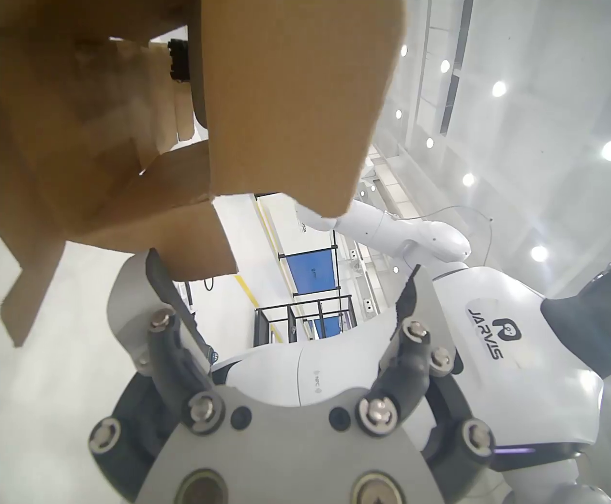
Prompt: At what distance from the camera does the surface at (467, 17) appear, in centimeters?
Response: 337.8 centimeters.

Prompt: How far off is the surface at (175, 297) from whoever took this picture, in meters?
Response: 0.091 meters.

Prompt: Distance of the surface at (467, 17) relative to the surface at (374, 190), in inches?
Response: 139.7 inches.

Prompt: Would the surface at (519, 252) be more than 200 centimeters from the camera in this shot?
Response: Yes.

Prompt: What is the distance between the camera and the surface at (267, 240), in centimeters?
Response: 378.3 centimeters.

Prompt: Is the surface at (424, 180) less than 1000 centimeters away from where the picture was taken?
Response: Yes.

